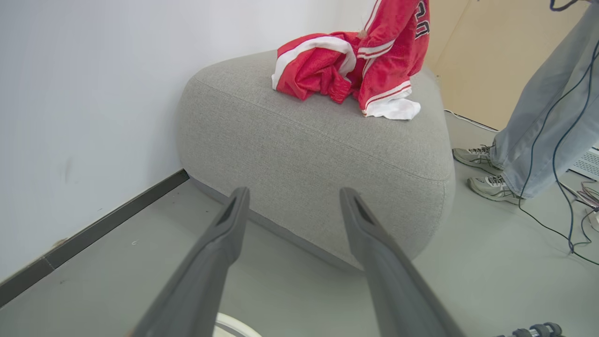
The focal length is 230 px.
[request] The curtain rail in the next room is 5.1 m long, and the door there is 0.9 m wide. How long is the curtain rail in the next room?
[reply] 5.1 m
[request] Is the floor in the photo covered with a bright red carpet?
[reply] No, the floor is plain grey.
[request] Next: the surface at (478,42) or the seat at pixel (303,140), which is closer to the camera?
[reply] the seat at pixel (303,140)
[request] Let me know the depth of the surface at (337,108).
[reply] 39.1 centimeters
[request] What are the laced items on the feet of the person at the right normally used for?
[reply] Protecting feet while walking
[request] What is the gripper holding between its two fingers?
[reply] Nothing
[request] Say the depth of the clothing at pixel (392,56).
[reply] 33.3 centimeters
